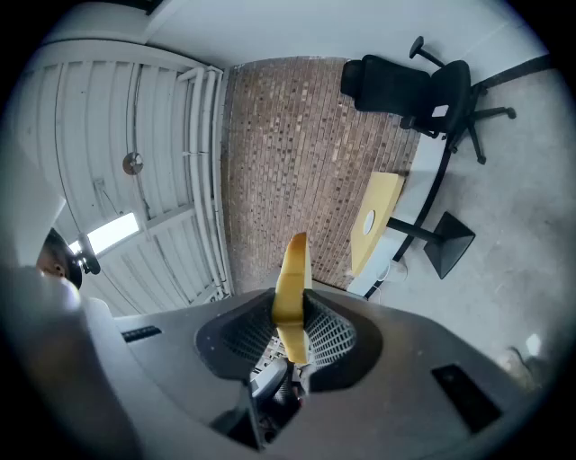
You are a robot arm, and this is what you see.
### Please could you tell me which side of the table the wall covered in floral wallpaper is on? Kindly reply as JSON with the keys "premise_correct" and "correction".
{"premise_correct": false, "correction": "The wall by the table is bare brick, not floral wallpaper."}

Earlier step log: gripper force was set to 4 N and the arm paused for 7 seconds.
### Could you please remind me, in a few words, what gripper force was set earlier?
It was 4 N.

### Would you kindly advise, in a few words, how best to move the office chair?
Hold the backrest and roll it gently.

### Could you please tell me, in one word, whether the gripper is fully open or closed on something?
Closed

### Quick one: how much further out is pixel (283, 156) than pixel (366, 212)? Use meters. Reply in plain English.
The gap is 0.49 metres.

